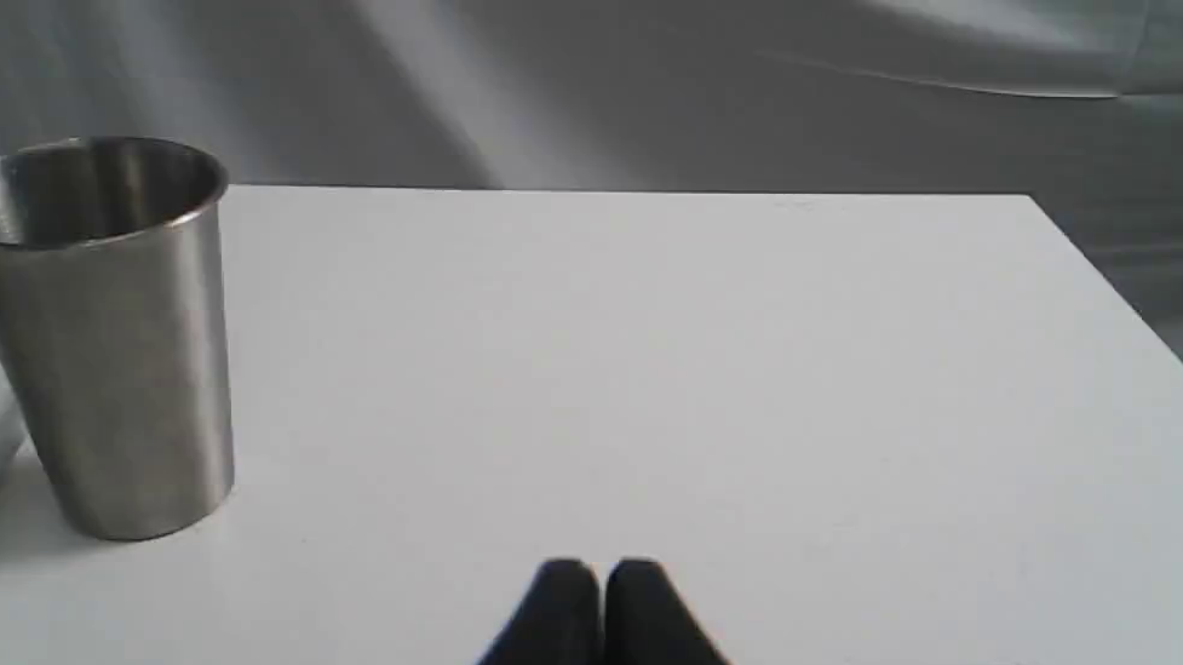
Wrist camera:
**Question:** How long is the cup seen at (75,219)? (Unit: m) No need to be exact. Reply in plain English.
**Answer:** Somewhere around 0.14m.

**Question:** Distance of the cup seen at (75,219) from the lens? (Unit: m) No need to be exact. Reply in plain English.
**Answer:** Close to 0.39m.

